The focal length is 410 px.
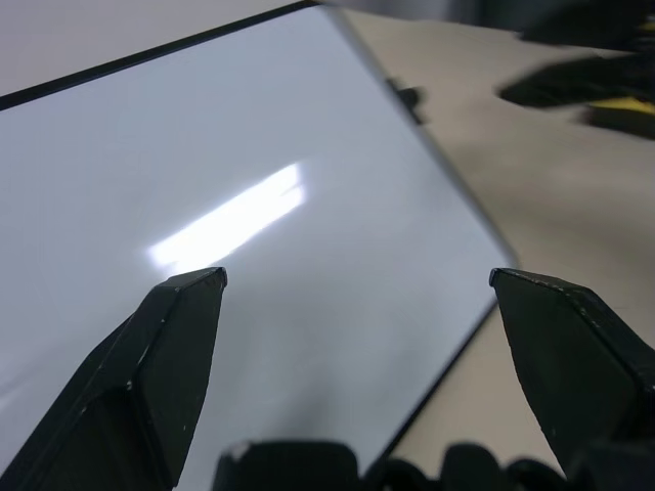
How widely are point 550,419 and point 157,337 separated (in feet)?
0.243

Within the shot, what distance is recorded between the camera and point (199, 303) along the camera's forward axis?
84 mm

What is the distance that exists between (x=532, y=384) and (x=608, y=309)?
0.023m

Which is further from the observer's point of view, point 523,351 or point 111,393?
point 523,351

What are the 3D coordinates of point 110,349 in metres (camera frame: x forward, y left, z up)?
(0.064, 0.035, -0.016)

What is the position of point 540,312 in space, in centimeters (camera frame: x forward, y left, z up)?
(8.2, -4.4, -1.3)

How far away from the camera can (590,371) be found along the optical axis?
0.068 m

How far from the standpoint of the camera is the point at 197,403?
0.269ft

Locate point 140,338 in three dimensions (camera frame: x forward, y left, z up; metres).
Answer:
(0.065, 0.030, -0.015)

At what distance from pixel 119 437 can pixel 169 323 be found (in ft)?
0.060

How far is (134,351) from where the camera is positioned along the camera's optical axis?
63 millimetres

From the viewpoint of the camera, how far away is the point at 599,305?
0.073m

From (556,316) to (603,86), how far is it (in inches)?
8.31

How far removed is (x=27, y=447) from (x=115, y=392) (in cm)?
1.2

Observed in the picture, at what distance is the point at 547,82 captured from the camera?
0.779 ft

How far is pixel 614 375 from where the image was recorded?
6.4 cm

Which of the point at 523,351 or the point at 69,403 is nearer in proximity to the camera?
the point at 69,403

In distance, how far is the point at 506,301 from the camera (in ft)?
0.323

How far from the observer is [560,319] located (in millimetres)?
75
